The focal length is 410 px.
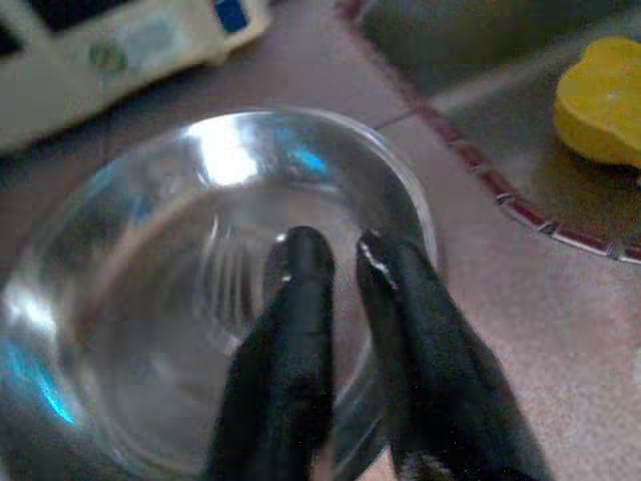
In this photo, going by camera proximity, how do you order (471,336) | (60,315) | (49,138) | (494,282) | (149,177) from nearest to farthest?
(471,336) < (494,282) < (60,315) < (149,177) < (49,138)

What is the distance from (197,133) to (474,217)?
0.134 metres

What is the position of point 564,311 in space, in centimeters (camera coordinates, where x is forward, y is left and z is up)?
(13.6, -8.2, -2.4)

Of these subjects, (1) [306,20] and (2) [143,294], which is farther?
(1) [306,20]

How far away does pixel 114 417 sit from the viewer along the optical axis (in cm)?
15.2

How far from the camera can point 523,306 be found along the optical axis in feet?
0.460

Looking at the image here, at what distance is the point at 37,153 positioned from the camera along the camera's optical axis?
26.9cm

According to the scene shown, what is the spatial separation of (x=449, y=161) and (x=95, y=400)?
17.8 cm

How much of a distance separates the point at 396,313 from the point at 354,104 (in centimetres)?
18.0

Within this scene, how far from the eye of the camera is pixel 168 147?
0.648ft

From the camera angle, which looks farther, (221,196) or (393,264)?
(221,196)

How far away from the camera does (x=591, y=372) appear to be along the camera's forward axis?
124 millimetres

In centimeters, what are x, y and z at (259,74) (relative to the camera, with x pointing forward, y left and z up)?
(26.6, 4.2, 11.0)

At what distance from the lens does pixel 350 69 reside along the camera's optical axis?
249 millimetres

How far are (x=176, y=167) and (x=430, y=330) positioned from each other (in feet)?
0.565

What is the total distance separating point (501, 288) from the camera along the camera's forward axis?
0.477ft

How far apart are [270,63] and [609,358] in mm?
248

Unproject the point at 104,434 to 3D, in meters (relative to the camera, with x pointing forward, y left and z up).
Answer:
(0.147, 0.080, -0.071)

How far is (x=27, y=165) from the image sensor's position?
0.861 ft

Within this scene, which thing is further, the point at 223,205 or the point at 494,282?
the point at 223,205

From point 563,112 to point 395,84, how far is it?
18.0 centimetres

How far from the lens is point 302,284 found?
2.92 inches

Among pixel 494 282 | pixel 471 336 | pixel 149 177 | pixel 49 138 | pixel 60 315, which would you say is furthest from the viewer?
pixel 49 138
